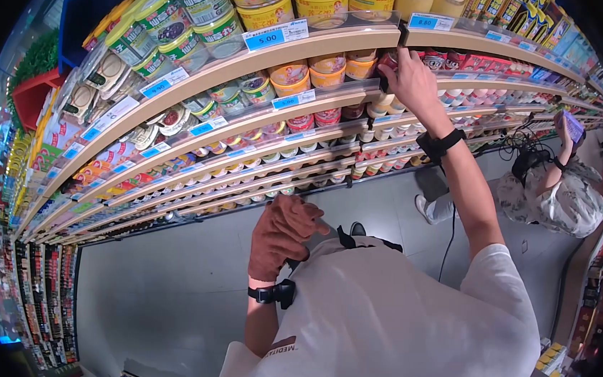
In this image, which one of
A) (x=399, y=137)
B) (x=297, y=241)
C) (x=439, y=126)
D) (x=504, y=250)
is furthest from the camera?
(x=399, y=137)

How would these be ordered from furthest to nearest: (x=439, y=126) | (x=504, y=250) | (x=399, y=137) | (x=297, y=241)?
(x=399, y=137), (x=297, y=241), (x=439, y=126), (x=504, y=250)

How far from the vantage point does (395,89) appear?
14.58 inches

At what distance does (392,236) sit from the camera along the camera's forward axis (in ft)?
4.718

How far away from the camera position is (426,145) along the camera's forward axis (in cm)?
39.1

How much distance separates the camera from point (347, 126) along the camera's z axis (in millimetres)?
655

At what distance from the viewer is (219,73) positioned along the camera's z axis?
307 mm

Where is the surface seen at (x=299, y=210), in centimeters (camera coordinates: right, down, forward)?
(-0.5, 4.9, 49.2)

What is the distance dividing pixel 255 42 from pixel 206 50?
3.20 inches

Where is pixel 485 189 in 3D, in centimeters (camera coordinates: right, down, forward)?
(33.8, -0.2, 29.9)

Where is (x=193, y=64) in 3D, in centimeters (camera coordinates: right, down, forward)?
(-17.3, -20.0, 28.0)

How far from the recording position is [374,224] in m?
1.463

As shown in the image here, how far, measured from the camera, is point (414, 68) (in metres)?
0.326

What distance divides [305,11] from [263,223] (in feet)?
1.312

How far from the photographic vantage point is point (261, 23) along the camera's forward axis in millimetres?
254

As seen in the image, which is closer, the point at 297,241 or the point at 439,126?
the point at 439,126

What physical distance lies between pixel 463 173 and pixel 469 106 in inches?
20.33

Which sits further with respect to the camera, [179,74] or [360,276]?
[360,276]

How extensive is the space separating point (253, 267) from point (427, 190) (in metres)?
1.316

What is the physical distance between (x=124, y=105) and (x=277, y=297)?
19.93 inches

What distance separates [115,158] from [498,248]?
0.892 m

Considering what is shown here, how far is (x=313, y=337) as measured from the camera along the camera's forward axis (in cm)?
24.2

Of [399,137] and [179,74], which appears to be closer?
[179,74]
